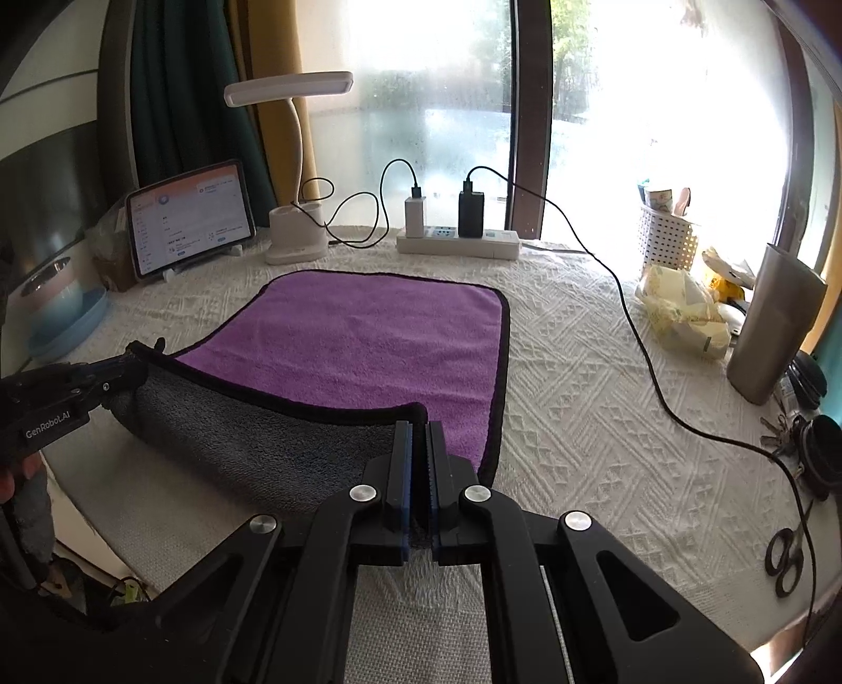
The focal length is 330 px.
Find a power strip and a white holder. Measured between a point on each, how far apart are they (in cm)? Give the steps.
Power strip: at (440, 241), depth ≈ 46.6 cm
White holder: at (299, 238), depth ≈ 48.7 cm
Gap across the image ≈ 22.7 cm
Depth gap = 48.7 - 46.6 = 2.1 cm
Total distance = sqrt(gap across the image^2 + depth gap^2) = sqrt(22.7^2 + 2.1^2) = 22.8 cm
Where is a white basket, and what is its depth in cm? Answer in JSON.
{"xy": [668, 241], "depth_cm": 35.6}
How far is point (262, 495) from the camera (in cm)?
15.7
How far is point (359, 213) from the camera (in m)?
0.67
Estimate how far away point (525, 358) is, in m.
0.28
